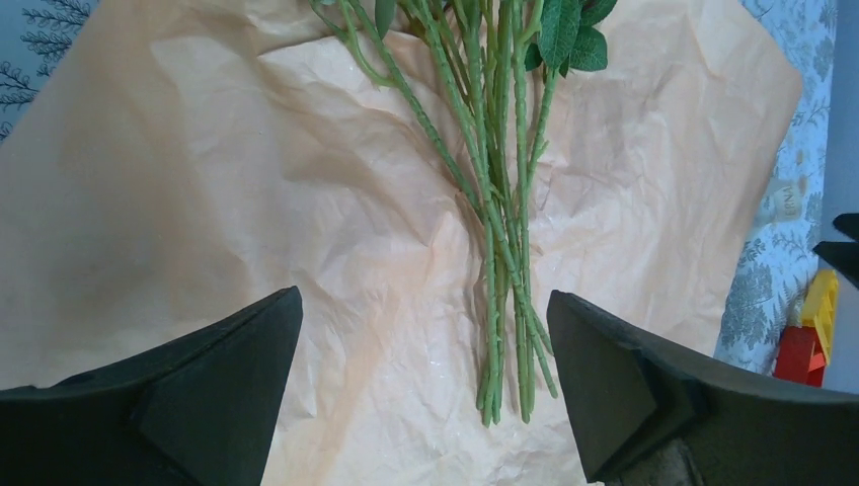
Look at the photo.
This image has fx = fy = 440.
Prompt: Forward gap along the gripper's axis between gripper tips and the paper @ [222, 176]? A rough figure will do. Use a full sentence.
Response: The axial distance from the jaws to the paper @ [222, 176] is 0.06 m.

Prompt: need to line the fingers up with the paper @ [222, 176], which way, left or right? Use a full sentence.
Response: The paper @ [222, 176] is positioned to the gripper's left.

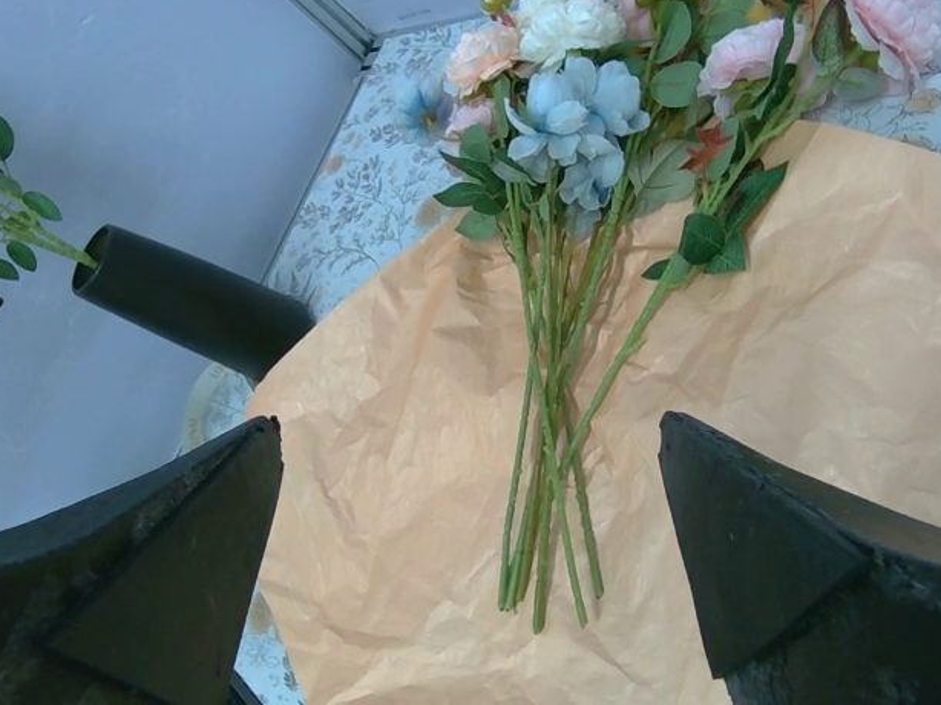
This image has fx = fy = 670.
Prompt: Forward gap along the gripper's axis between gripper tips and the paper @ [898, 356]? A rough figure will do. Use a full sentence.
Response: The axial distance from the jaws to the paper @ [898, 356] is 0.12 m.

Prompt: need to line the fingers up with the paper @ [898, 356], which way, left or right? Use a full sentence.
Response: The paper @ [898, 356] is positioned to the gripper's right.

